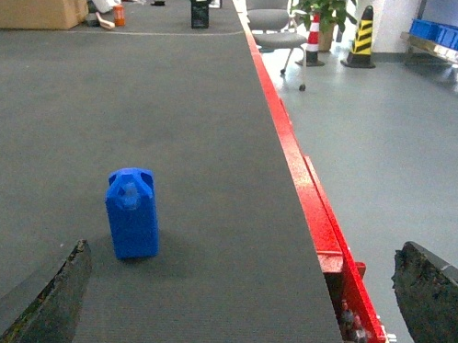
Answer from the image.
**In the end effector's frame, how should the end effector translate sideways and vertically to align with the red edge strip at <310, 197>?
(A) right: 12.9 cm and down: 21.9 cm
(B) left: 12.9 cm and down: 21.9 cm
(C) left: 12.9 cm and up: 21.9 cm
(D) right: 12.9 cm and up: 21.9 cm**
A

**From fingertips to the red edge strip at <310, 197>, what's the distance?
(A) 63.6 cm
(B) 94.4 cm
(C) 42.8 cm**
C

